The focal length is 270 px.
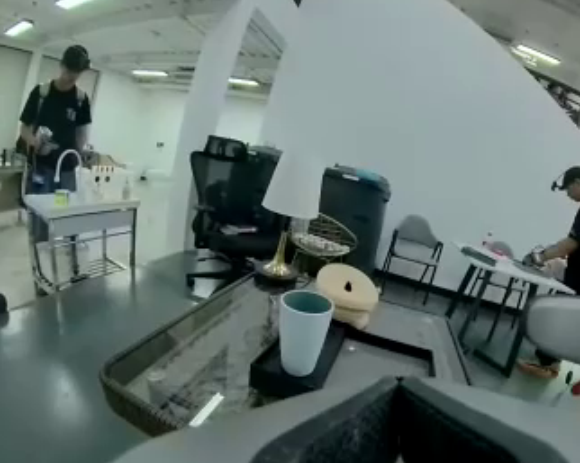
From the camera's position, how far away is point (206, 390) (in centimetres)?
39.3

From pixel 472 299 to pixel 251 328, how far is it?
9.106ft

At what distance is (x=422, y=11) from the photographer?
228.8 cm

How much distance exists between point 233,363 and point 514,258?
3000 mm

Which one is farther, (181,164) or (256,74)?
(256,74)

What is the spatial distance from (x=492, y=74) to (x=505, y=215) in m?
1.547

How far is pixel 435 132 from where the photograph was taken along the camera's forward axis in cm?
241.3

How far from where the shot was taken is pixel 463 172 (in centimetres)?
234.3

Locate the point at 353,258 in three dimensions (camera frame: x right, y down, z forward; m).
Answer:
(0.505, 0.219, 2.158)

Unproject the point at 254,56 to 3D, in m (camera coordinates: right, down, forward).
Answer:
(-0.754, -2.953, 4.455)

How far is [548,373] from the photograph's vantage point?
122.7 cm

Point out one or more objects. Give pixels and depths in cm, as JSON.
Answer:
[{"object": "cup", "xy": [305, 330], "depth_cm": 38.5}]

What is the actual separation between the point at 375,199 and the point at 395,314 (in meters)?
1.482

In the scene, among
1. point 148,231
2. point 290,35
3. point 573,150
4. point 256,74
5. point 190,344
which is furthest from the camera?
point 256,74

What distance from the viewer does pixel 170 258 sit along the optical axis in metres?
2.443

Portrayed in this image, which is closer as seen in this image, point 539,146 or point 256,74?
point 539,146

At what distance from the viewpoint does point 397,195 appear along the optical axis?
2635mm

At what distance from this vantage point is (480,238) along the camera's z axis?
2345mm
